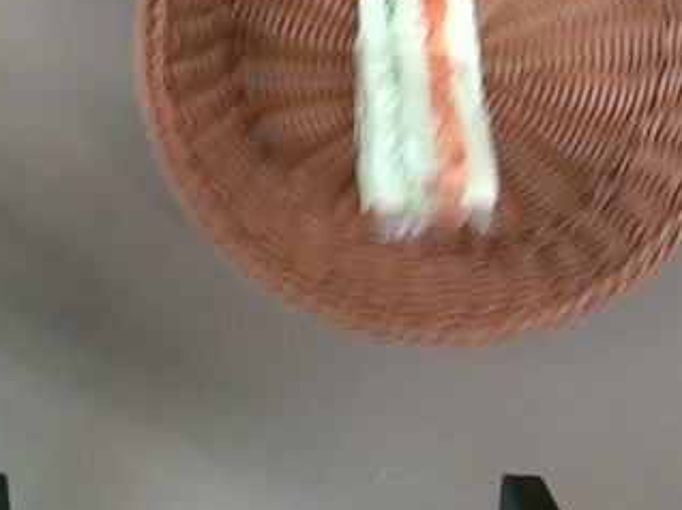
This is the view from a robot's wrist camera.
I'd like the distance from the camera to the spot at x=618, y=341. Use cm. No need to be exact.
It's roughly 49 cm from the lens.
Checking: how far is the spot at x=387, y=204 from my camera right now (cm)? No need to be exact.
It's 33 cm away.
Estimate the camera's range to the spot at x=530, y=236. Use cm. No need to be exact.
It's roughly 46 cm from the lens.
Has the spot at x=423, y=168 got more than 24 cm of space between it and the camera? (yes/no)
yes
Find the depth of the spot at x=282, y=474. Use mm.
Estimated at 567 mm.
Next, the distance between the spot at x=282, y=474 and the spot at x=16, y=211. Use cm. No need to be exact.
They're about 24 cm apart.
